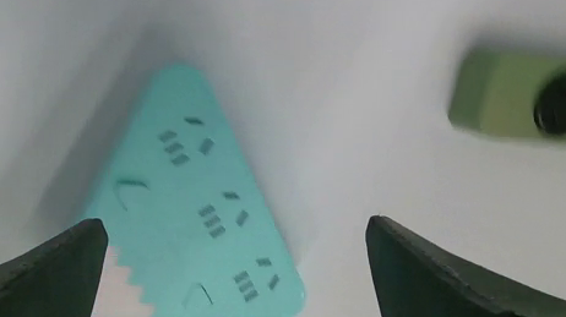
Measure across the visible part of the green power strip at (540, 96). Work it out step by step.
Physical size ≈ 4.3 cm
Edges: (536, 139), (544, 56)
Apparent size = √((544 − 536)² + (139 − 56)²) = 83 px
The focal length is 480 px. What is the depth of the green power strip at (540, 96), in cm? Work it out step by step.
Depth = focal length × physical size ÷ apparent size = 480 × 4.3 ÷ 83 = 24.9 cm
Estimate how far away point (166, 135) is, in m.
0.223
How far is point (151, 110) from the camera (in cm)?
22.0
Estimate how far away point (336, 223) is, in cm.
28.4
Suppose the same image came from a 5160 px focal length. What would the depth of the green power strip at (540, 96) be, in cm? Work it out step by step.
Depth = focal length × physical size ÷ apparent size = 5160 × 4.3 ÷ 83 = 267.3 cm
